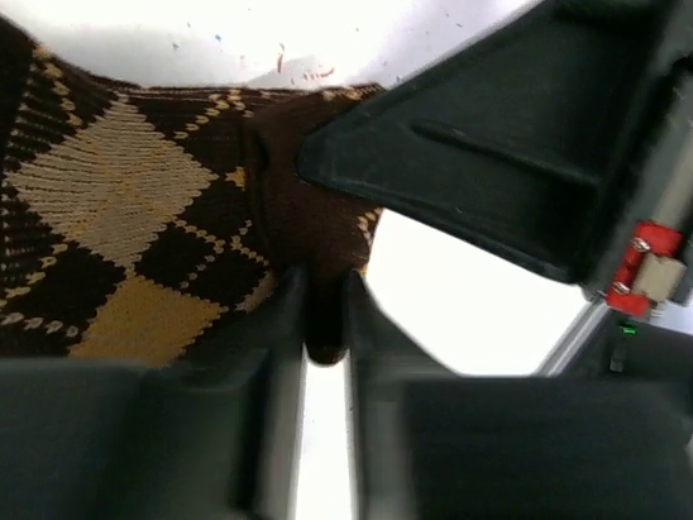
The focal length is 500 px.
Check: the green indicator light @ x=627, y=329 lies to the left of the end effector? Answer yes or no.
No.
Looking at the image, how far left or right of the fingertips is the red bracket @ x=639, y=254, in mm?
64 millimetres to the right.
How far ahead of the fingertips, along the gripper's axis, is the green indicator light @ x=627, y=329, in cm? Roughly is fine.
Looks like 9 centimetres.
